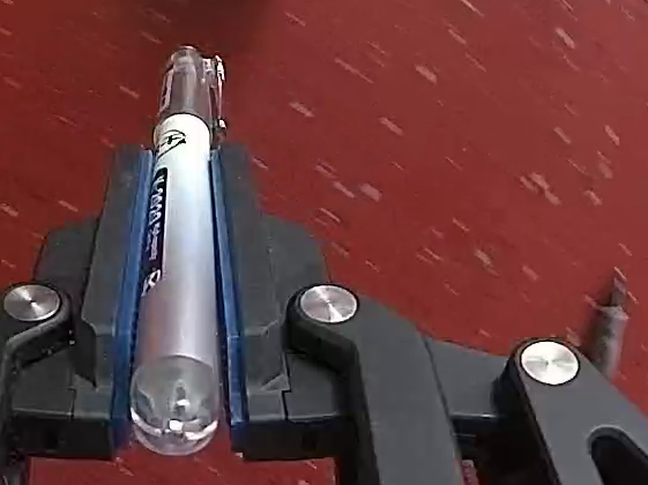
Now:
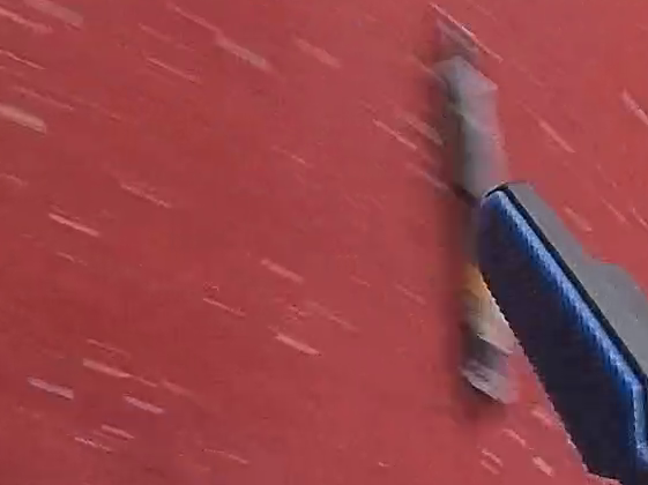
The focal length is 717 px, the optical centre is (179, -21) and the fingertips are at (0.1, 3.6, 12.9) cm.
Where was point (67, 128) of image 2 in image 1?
[347, 274]
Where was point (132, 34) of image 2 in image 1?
[417, 224]
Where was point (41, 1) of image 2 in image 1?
[364, 184]
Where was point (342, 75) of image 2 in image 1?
[537, 288]
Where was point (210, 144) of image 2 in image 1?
[438, 312]
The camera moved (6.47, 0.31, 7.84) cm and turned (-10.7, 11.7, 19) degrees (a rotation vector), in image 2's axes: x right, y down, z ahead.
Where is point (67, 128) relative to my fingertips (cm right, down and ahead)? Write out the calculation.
Same point in image 1: (347, 274)
Lens distortion: too large to triangulate
Depth ≈ 19.6 cm
Right of the camera = (x - centre x) * depth / focal length = (67 - 179) * 19.6 / 717 = -3.1 cm
Down from the camera = (y - centre y) * depth / focal length = (128 - (-21)) * 19.6 / 717 = 4.1 cm
Offset = (right, down, depth) - fingertips = (-3.1, 4.1, 19.6) - (0.1, 3.6, 12.9) = (-3.2, 0.5, 6.7) cm
Between the fingers? no
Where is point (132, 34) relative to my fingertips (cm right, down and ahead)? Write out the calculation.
Same point in image 1: (417, 224)
Lens distortion: too large to triangulate
Depth ≈ 19.3 cm
Right of the camera = (x - centre x) * depth / focal length = (132 - 179) * 19.3 / 717 = -1.3 cm
Down from the camera = (y - centre y) * depth / focal length = (34 - (-21)) * 19.3 / 717 = 1.5 cm
Offset = (right, down, depth) - fingertips = (-1.3, 1.5, 19.3) - (0.1, 3.6, 12.9) = (-1.4, -2.1, 6.4) cm
Between the fingers? no
